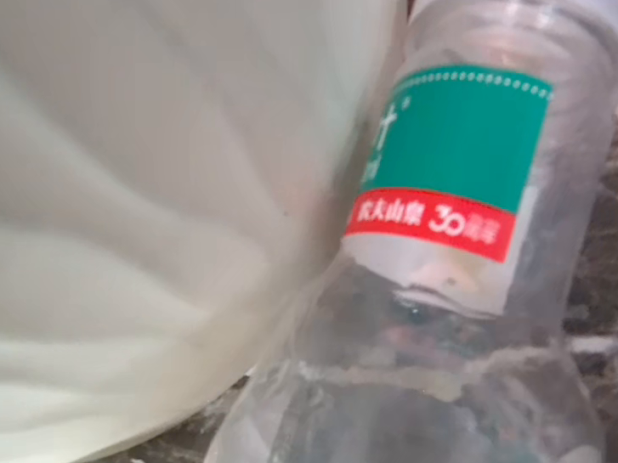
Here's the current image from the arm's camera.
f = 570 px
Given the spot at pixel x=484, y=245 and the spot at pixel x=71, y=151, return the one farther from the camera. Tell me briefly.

Looks like the spot at pixel x=484, y=245.

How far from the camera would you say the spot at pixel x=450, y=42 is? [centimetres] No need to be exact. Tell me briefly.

Around 10 cm.

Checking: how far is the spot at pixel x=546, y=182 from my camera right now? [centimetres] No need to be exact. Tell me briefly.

Roughly 9 cm from the viewpoint.

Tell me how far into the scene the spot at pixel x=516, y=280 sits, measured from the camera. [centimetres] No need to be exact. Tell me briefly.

The spot at pixel x=516, y=280 sits about 9 cm away.

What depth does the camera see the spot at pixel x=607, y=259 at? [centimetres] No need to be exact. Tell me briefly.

Close to 13 cm.

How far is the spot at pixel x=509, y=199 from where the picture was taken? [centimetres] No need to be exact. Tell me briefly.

About 9 cm from the camera.

